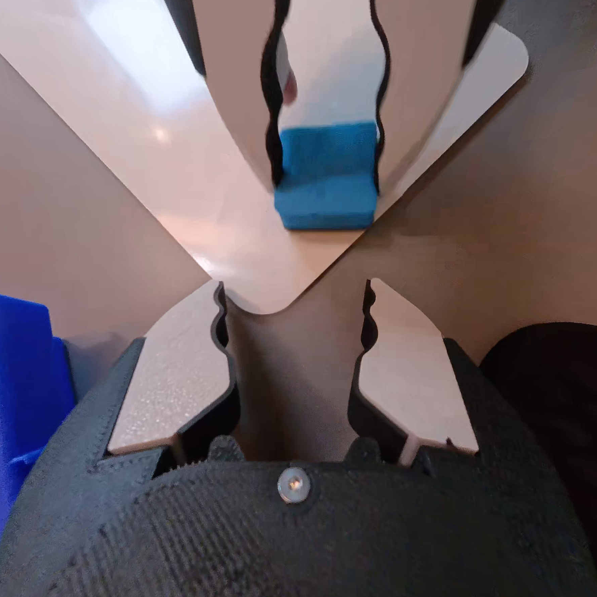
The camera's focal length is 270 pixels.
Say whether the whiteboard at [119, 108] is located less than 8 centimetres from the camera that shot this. no
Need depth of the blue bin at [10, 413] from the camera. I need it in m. Around 0.098 metres.
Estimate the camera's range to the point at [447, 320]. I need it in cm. The camera is 14.0 centimetres from the point at [447, 320].
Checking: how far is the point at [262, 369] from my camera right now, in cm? The point at [262, 369] sits about 14.1 centimetres away.
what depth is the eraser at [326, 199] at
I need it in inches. The camera is 5.2 inches from the eraser at [326, 199].
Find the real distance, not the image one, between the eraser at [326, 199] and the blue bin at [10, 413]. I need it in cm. That's roughly 15.2 centimetres.
